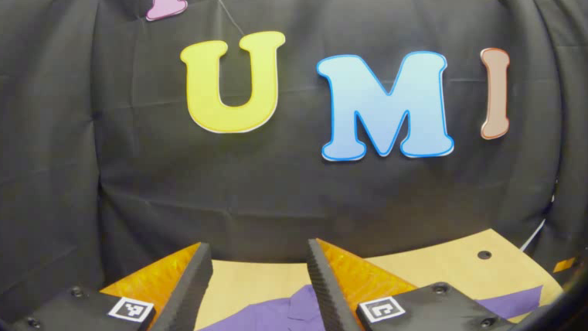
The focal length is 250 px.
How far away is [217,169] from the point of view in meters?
0.753

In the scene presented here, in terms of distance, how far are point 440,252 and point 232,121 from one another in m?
0.857

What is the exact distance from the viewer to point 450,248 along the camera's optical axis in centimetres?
69.6

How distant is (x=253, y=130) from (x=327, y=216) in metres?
0.377

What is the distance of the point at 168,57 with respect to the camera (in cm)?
70.4

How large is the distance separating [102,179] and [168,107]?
50.1 centimetres

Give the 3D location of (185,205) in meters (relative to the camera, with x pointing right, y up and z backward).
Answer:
(-0.374, -0.168, -0.796)

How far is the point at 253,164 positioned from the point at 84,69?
0.947m

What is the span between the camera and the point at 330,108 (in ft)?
2.237

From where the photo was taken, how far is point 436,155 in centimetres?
67.3

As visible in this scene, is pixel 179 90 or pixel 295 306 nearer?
pixel 295 306

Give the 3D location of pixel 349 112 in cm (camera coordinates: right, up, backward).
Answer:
(16.0, 16.5, -67.0)

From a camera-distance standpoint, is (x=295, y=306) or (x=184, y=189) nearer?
(x=295, y=306)

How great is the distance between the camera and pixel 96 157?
83.8cm

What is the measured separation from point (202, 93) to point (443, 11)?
869 millimetres

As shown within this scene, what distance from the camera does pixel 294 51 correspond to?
0.655m

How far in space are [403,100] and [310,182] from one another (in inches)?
15.24

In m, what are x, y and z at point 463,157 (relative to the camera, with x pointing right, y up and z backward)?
(0.555, 0.008, -0.667)

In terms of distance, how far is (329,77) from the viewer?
0.656m

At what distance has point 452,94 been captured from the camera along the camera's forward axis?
0.620 metres
